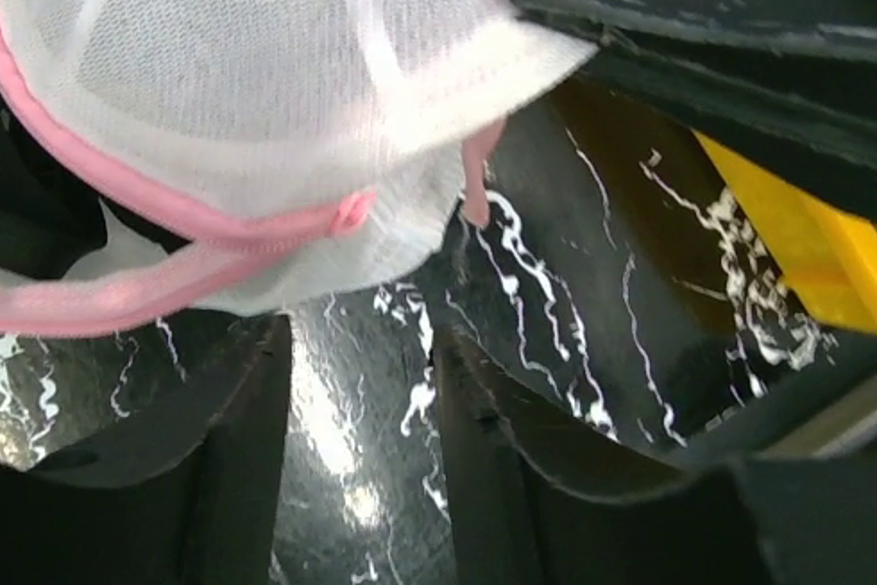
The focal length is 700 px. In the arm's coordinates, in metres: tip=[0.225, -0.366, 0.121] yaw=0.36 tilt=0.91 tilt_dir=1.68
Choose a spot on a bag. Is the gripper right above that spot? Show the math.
Bag: at (213, 101)
Spot straight below the gripper: (275, 306)
Error right in the image ~ -0.034 m
Error up in the image ~ 0.043 m
Image right, in the arm's axes = (cos(yaw), sin(yaw)) = (cos(0.36), sin(0.36)) = (0.936, 0.352)
Image up, in the arm's axes = (-sin(yaw), cos(yaw)) = (-0.352, 0.936)
Move = error right * image right + error up * image up = -0.034 * (0.936, 0.352) + 0.043 * (-0.352, 0.936) = (-0.047, 0.028) m
New position = tip + move = (0.225, -0.366) + (-0.047, 0.028) = (0.178, -0.338) m
Distance to move = sqrt((-0.047)**2 + 0.028**2) = 0.055 m
Lined up (within 0.02 m)? 0.055 >= 0.02, so no
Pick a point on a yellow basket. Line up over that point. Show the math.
Yellow basket: at (861, 276)
Spot straight below the gripper: (275, 306)
Error right in the image ~ 0.208 m
Error up in the image ~ 0.013 m
Image right, in the arm's axes = (cos(yaw), sin(yaw)) = (cos(0.36), sin(0.36)) = (0.936, 0.352)
Image up, in the arm's axes = (-sin(yaw), cos(yaw)) = (-0.352, 0.936)
Move = error right * image right + error up * image up = 0.208 * (0.936, 0.352) + 0.013 * (-0.352, 0.936) = (0.190, 0.085) m
New position = tip + move = (0.225, -0.366) + (0.190, 0.085) = (0.415, -0.281) m
Distance to move = sqrt(0.190**2 + 0.085**2) = 0.208 m
Already lined up (within 0.02 m)? 0.208 >= 0.02, so no
